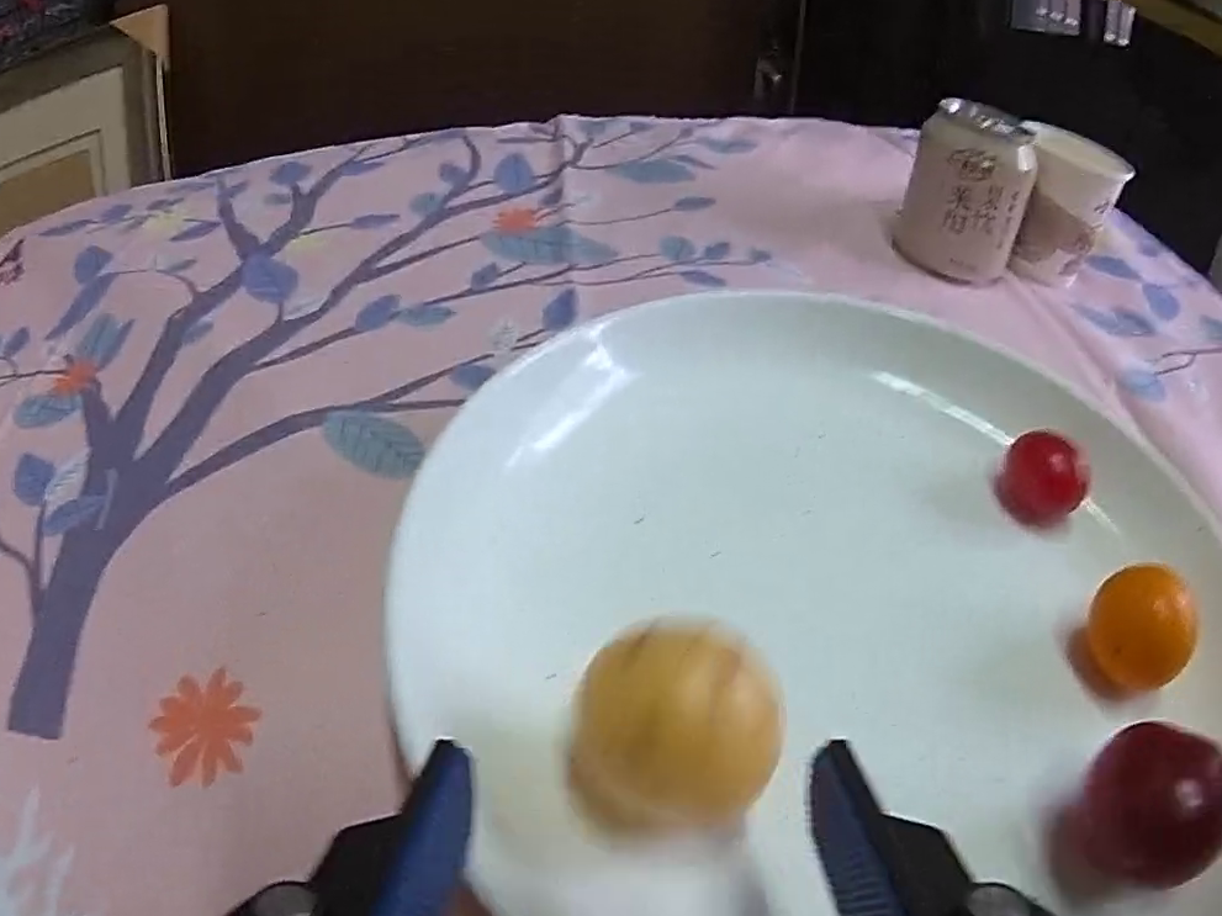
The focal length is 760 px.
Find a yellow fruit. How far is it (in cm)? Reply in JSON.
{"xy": [673, 708], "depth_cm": 13.6}
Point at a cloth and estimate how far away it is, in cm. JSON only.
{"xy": [57, 652], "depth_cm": 17.9}
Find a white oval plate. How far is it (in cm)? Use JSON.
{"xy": [762, 464], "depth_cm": 24.0}
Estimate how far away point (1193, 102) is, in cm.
87.6
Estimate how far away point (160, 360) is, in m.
0.264
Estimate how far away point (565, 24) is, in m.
0.815
